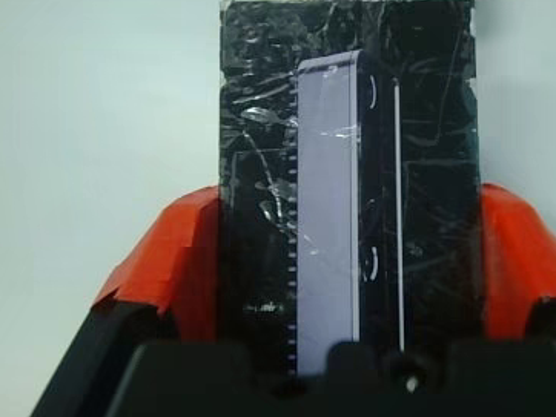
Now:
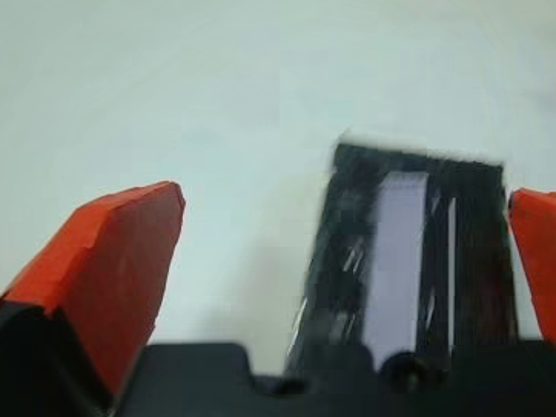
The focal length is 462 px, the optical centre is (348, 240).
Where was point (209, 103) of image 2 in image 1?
out of view
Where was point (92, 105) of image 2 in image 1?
out of view
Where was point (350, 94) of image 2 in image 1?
out of view
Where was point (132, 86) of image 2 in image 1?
out of view
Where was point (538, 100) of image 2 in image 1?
out of view
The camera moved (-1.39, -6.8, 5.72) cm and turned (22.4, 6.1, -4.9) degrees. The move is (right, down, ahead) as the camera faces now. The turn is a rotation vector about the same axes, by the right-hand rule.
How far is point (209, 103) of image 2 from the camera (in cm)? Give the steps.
Same point in image 1: out of view, so can't triangulate
Estimated depth ≈ 19.2 cm
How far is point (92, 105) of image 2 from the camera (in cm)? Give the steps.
Same point in image 1: out of view, so can't triangulate
Estimated depth ≈ 18.6 cm
